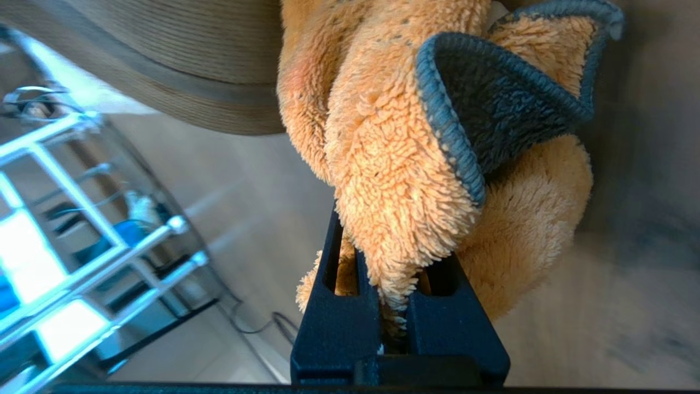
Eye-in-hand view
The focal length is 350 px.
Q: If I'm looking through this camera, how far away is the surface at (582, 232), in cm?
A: About 17.9 cm.
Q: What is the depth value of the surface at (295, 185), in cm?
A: Around 35.6 cm.
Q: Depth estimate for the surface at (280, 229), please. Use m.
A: Around 0.461 m.
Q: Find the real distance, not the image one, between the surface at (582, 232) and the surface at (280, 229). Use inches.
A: Estimated: 13.9 in.
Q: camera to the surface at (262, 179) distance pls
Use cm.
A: I'd estimate 40.8 cm.
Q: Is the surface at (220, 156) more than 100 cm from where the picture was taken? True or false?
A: false
